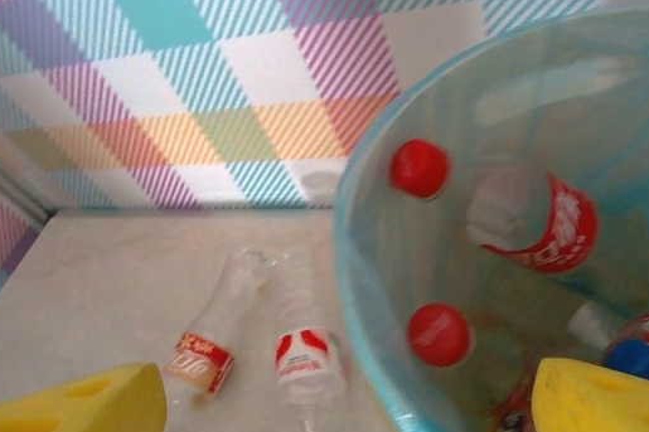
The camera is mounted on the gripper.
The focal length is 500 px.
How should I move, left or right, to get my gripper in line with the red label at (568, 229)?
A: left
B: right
B
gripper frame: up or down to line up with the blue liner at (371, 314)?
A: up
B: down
B
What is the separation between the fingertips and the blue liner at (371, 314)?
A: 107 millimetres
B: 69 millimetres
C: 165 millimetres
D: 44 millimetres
A
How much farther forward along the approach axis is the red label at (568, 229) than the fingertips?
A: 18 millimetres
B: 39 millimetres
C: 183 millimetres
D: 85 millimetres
C
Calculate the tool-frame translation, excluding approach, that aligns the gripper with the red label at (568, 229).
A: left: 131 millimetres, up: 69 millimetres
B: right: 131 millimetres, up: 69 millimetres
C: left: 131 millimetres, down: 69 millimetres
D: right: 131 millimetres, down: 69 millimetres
D
